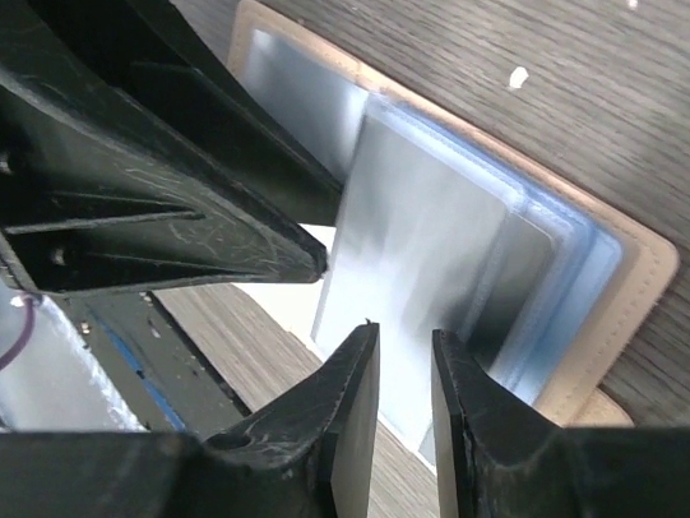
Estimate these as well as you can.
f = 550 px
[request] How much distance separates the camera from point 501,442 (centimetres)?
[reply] Somewhere near 7.0 cm.
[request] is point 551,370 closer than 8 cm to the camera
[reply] nope
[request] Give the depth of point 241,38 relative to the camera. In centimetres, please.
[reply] The depth is 20.1 cm.
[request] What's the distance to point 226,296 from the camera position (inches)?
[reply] Maybe 10.1 in.
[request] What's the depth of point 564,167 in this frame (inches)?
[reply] Somewhere near 4.9 in.
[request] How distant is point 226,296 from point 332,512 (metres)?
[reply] The distance is about 0.185 m.
